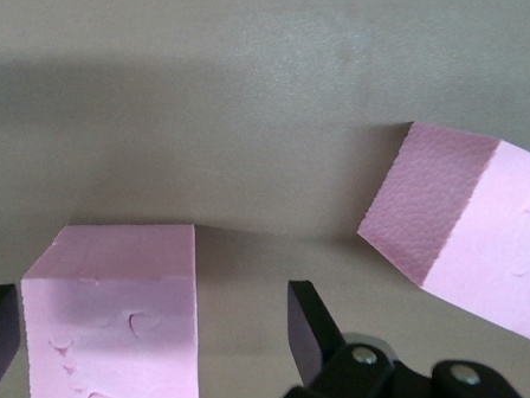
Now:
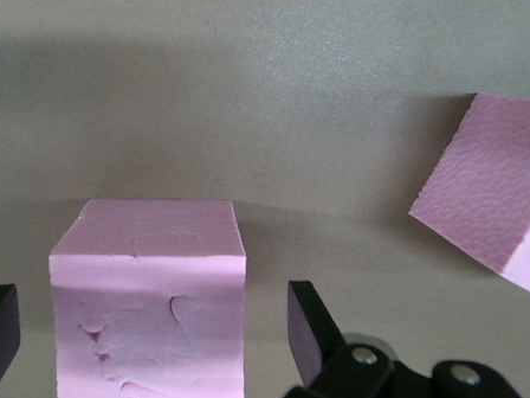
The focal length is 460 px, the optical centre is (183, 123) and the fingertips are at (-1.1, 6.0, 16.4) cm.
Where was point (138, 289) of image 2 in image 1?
[101, 308]
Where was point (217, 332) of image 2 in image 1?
[172, 346]
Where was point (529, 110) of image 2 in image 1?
[449, 139]
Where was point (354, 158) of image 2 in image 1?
[304, 183]
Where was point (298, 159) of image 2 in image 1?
[254, 185]
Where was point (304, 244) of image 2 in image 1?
[262, 263]
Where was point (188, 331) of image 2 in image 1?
[147, 345]
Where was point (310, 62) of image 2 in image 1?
[261, 97]
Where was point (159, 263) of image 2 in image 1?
[119, 285]
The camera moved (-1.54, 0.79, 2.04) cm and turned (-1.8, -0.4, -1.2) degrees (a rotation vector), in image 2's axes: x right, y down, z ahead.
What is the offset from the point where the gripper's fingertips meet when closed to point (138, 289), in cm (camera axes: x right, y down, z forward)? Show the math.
Match in image 1: (101, 308)
Lens distortion: small
With the camera's turn undone = (101, 308) rotated by (1.8, 0.4, 1.2) degrees = (102, 290)
Disparity in x = 102 - 138 = -36 px
Pixels from centre = 102 - 183 = -81 px
Depth = (focal length * move right - pixels from centre * move ahead) / disparity = (460 * (-1.54) - (-81) * 2.04) / (-36) = (-708.4 - (-165.24)) / (-36) = -543.16 / (-36) = 15.1 cm
Right of the camera = (x - centre x) * depth / focal length = (138 - 183) * 15.1 / 460 = -1.5 cm
Down from the camera = (y - centre y) * depth / focal length = (289 - 123) * 15.1 / 460 = 5.4 cm
From the fingertips = (right, down, depth) - fingertips = (-1.5, 5.4, 15.1) - (-1.1, 6.0, 16.4) = (-0.4, -0.6, -1.3) cm
Is that point where the fingertips would close? yes
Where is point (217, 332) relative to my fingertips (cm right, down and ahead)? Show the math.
Match in image 1: (172, 346)
Lens distortion: small
With the camera's turn undone = (172, 346) rotated by (1.8, 0.4, 1.2) degrees = (171, 328)
Disparity in x = 171 - 217 = -46 px
Pixels from centre = 171 - 183 = -12 px
Depth = (focal length * move right - pixels from centre * move ahead) / disparity = (460 * (-1.54) - (-12) * 2.04) / (-46) = (-708.4 - (-24.48)) / (-46) = -683.92 / (-46) = 14.9 cm
Right of the camera = (x - centre x) * depth / focal length = (217 - 183) * 14.9 / 460 = 1.1 cm
Down from the camera = (y - centre y) * depth / focal length = (332 - 123) * 14.9 / 460 = 6.8 cm
From the fingertips = (right, down, depth) - fingertips = (1.1, 6.8, 14.9) - (-1.1, 6.0, 16.4) = (2.2, 0.8, -1.5) cm
Is that point where the fingertips would close? maybe
